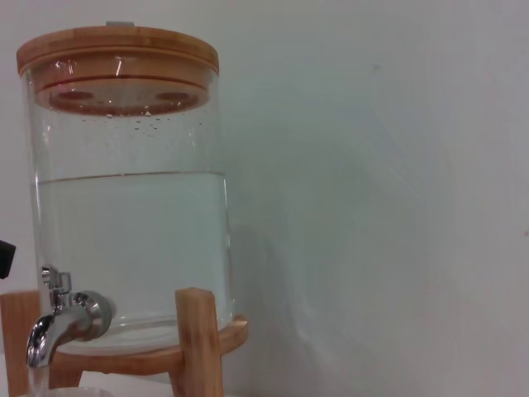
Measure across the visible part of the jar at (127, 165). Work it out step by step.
Physical size ~ 22.1 cm
Endpoints: (114, 26), (145, 350)
Size in the image = sqrt((145 - 114)**2 + (350 - 26)**2) = 325 px
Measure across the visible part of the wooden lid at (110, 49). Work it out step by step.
Physical size ~ 13.8 cm
Endpoints: (18, 50), (214, 49)
Size in the image = sqrt((214 - 18)**2 + (50 - 49)**2) = 196 px
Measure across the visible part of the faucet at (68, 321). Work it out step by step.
Physical size ~ 4.4 cm
Endpoints: (41, 316), (107, 329)
Size in the image = sqrt((107 - 41)**2 + (329 - 316)**2) = 67 px
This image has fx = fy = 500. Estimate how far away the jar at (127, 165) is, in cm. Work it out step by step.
Depth = focal length * physical size / size in the image = 500 * 22.1 / 325 = 34.0 cm
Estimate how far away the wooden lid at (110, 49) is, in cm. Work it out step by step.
Depth = focal length * physical size / size in the image = 500 * 13.8 / 196 = 35.2 cm
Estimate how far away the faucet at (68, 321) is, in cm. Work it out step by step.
Depth = focal length * physical size / size in the image = 500 * 4.4 / 67 = 32.8 cm
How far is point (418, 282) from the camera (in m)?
0.427
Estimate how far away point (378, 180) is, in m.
0.441
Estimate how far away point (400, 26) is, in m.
0.427
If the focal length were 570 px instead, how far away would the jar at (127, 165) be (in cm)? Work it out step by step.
Depth = focal length * physical size / size in the image = 570 * 22.1 / 325 = 38.8 cm
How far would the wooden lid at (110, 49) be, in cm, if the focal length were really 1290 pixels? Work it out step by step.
Depth = focal length * physical size / size in the image = 1290 * 13.8 / 196 = 90.8 cm
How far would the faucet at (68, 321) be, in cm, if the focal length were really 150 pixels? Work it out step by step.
Depth = focal length * physical size / size in the image = 150 * 4.4 / 67 = 9.9 cm
